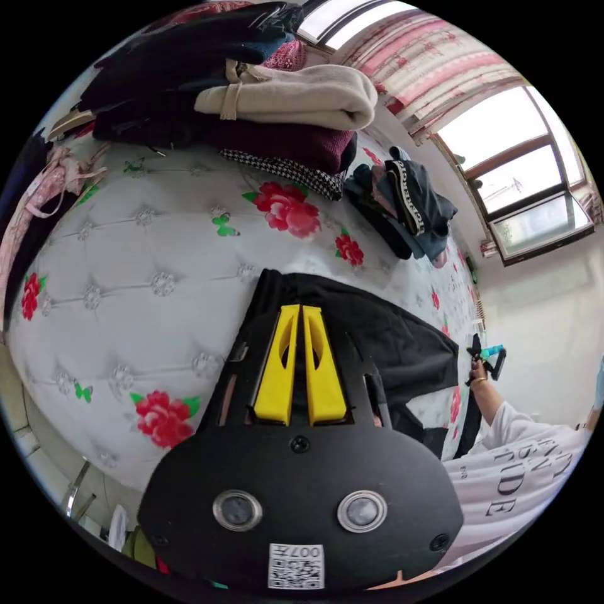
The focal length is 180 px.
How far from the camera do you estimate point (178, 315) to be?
0.219 metres

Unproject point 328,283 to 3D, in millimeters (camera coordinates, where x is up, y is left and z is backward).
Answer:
(46, -48, -356)

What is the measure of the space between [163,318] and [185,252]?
11.0 cm

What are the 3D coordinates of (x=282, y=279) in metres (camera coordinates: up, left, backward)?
(0.047, 0.040, -0.312)

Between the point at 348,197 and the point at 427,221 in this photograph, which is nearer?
the point at 427,221

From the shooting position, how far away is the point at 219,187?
28.8cm

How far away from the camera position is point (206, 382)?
0.716 feet

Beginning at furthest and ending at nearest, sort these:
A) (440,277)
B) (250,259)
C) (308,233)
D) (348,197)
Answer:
1. (440,277)
2. (348,197)
3. (308,233)
4. (250,259)

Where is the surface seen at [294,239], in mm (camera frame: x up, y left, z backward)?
(138, 22, -350)

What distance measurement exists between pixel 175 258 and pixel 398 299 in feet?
1.847

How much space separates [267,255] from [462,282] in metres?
1.709

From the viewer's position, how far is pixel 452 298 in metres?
0.859

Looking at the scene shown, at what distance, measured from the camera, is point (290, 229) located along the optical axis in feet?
1.155

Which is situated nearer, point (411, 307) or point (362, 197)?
point (362, 197)

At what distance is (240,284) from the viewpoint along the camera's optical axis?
0.276m

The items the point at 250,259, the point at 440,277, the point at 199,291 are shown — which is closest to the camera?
the point at 199,291

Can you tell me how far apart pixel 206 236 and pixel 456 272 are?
1.658m

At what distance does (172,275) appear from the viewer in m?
0.223

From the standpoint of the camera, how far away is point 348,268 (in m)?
0.410

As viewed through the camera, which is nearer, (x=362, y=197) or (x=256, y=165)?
(x=256, y=165)

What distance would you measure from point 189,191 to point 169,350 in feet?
0.947

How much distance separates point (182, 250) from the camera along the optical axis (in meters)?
0.237

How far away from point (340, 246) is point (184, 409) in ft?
1.476
